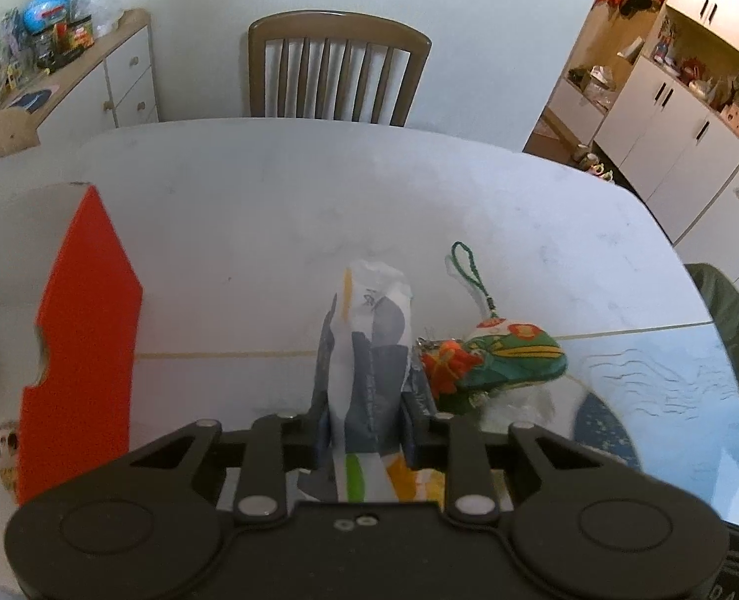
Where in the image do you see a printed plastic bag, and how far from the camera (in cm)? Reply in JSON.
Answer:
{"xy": [371, 333], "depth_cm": 12.8}

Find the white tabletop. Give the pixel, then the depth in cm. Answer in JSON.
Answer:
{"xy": [257, 214], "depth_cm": 31.3}

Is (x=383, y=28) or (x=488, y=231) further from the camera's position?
(x=383, y=28)

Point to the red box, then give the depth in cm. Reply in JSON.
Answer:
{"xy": [84, 333], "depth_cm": 15.1}

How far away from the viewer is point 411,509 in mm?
58

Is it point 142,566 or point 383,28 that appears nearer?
point 142,566

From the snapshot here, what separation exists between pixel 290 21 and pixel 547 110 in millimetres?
2637

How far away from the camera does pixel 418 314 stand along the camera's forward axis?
285mm

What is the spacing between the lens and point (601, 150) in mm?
2079

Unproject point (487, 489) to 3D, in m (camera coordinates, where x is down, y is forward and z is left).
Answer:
(0.036, 0.062, -0.023)

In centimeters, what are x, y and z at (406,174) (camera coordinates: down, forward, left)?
(-13.6, 38.2, -3.9)

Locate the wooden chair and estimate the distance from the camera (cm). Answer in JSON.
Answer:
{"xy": [342, 77], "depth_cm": 86.5}

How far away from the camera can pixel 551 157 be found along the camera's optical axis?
2.12 m

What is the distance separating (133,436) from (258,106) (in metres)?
0.92

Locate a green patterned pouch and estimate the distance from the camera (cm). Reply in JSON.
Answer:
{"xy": [505, 357], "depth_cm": 22.6}

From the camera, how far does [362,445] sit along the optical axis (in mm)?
115

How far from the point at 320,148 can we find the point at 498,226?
210 millimetres

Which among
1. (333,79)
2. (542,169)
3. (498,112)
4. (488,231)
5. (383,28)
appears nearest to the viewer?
(488,231)

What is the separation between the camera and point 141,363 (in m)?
0.22

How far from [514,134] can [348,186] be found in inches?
44.87

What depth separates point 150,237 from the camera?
0.913 feet

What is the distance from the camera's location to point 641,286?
1.228ft
